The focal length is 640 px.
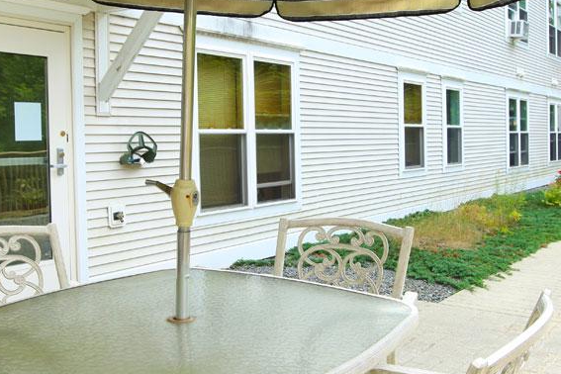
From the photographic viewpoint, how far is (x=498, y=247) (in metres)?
7.34

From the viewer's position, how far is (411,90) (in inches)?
397

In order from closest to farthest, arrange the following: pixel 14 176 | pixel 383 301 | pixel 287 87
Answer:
1. pixel 383 301
2. pixel 14 176
3. pixel 287 87

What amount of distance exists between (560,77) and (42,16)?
15.8 metres

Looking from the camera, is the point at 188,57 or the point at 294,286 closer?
the point at 188,57

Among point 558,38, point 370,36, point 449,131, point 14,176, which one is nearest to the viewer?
point 14,176

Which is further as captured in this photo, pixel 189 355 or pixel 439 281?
pixel 439 281

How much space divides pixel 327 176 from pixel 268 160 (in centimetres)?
111

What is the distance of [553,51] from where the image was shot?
16797 mm

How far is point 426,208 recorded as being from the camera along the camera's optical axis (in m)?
10.5

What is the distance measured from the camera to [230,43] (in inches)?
257

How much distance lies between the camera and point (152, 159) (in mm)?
5602

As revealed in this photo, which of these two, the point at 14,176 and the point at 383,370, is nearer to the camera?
the point at 383,370

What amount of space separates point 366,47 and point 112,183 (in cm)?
467

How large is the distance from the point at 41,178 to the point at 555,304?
4.22m

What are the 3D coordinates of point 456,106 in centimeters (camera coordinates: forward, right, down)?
(1147, 312, -143)

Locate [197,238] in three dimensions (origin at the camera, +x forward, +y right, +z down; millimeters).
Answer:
(6183, -809, 507)

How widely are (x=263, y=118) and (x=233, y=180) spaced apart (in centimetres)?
83

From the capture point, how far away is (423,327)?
455 cm

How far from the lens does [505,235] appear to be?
8.24 meters

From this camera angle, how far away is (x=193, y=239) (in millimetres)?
6065

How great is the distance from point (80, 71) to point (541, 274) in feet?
15.3

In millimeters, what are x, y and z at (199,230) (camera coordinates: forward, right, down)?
(6201, -792, 422)
